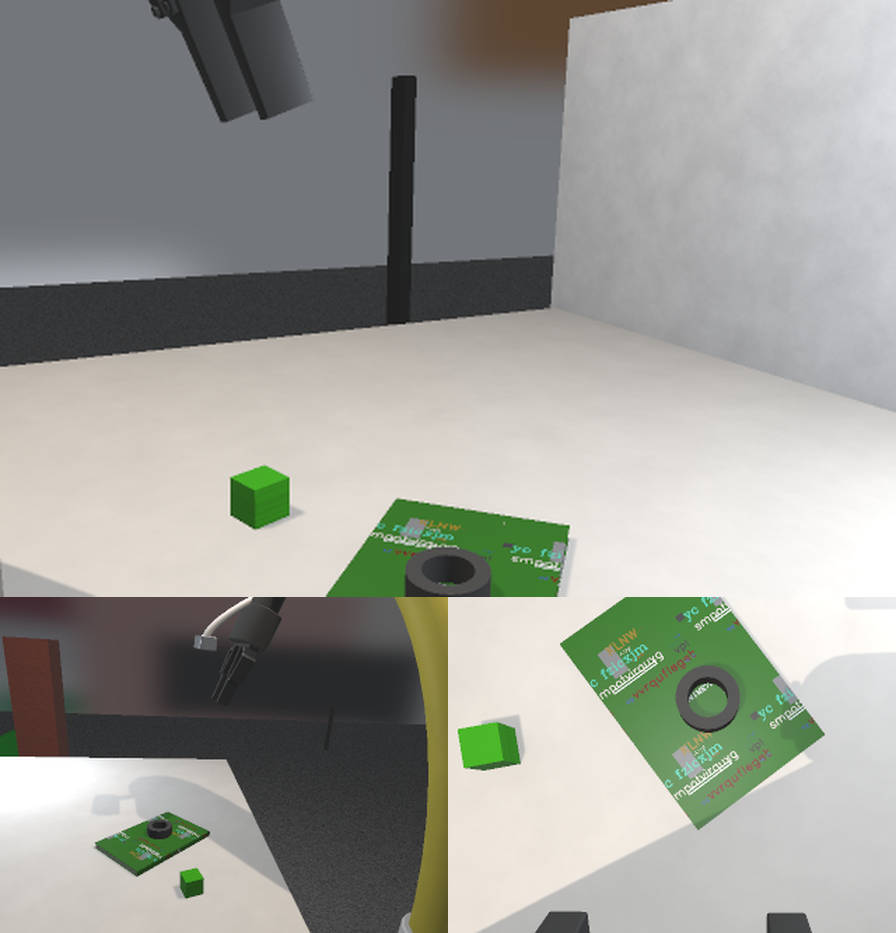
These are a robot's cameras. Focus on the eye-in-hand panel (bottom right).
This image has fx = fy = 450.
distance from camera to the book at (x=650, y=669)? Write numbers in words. thirty-eight centimetres
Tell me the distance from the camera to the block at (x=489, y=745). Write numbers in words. thirty-seven centimetres
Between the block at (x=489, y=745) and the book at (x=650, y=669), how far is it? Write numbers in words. fourteen centimetres
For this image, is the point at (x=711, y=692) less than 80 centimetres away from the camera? yes
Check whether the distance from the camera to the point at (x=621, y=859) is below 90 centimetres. yes
